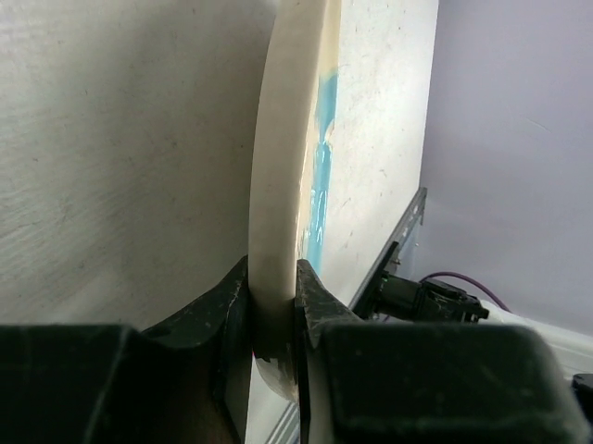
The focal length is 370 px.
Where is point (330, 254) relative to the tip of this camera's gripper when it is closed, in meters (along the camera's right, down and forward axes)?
(0.047, 0.013, 0.225)

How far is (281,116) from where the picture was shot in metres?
0.095

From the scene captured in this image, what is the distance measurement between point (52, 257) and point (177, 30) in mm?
105

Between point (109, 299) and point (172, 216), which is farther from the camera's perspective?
point (172, 216)

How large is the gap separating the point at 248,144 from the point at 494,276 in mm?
737

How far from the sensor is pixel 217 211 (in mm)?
204

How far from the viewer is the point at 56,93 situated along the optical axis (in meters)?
0.119

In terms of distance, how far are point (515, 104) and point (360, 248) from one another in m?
0.386

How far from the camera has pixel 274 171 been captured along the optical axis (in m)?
0.095

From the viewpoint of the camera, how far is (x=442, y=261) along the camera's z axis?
32.06 inches

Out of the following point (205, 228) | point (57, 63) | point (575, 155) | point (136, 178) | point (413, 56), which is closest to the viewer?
point (57, 63)

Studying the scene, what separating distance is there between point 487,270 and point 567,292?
0.143 metres

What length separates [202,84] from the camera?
17.4 centimetres

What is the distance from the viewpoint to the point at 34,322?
130mm

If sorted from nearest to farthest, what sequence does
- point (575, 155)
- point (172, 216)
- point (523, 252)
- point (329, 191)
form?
point (172, 216) → point (329, 191) → point (575, 155) → point (523, 252)

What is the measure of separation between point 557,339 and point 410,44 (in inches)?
16.19

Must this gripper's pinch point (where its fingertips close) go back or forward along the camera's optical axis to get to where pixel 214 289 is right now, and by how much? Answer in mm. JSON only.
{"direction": "back", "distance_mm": 45}

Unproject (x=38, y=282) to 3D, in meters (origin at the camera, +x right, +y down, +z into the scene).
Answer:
(-0.089, 0.020, 0.128)

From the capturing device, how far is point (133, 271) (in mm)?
163

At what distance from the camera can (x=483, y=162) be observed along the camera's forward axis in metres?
0.664

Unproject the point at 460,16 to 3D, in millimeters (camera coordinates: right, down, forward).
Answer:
(270, -332, 570)

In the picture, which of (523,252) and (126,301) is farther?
(523,252)

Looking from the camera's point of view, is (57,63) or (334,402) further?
(57,63)

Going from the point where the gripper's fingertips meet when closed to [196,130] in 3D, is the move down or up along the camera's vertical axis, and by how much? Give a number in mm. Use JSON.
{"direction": "up", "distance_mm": 63}

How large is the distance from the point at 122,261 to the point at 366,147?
304 mm

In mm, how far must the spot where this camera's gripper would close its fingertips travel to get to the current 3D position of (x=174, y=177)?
67

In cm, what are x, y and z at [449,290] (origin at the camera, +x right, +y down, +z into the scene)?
(22.1, 9.1, 50.0)
